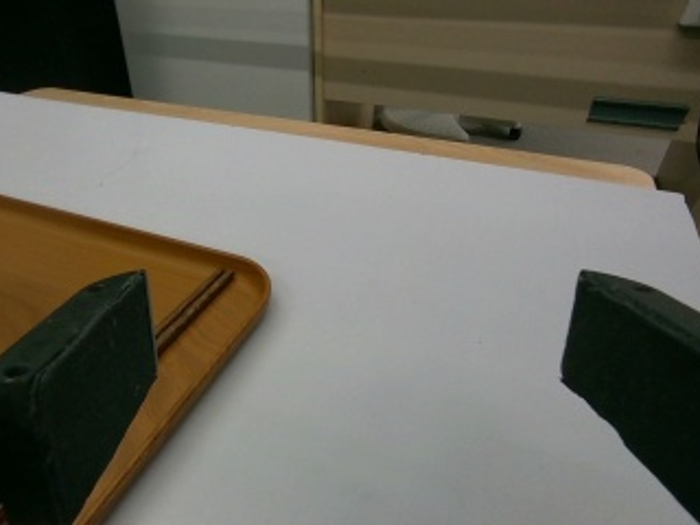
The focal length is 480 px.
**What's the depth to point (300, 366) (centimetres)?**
I'd estimate 22.1 cm.

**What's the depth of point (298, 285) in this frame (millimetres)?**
It's 270 mm away.

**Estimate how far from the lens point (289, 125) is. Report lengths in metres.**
0.534 m or so.

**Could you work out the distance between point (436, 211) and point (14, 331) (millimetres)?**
268 mm

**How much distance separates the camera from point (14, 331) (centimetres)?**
Depth: 22.7 cm.

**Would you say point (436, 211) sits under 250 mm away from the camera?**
no

